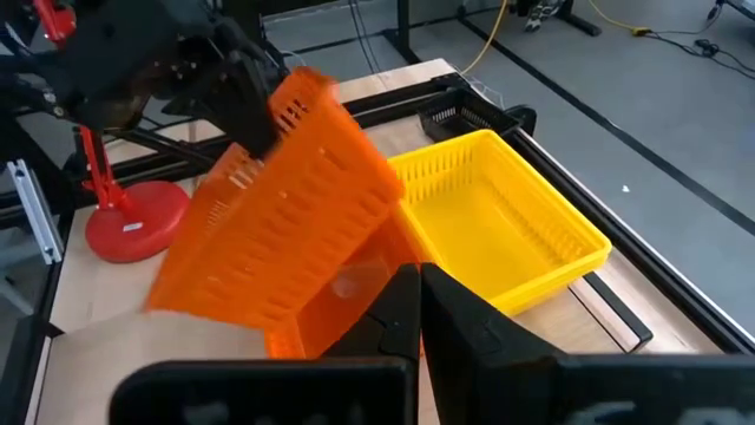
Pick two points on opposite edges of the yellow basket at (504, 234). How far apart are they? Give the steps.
Actual span ≈ 15.8 cm
Edges: (415, 151), (561, 289)
Span in the image = √((561 - 415)² + (289 - 151)²) = 201 px
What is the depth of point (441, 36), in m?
3.133
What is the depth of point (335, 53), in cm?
304.3
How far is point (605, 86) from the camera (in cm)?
244.2
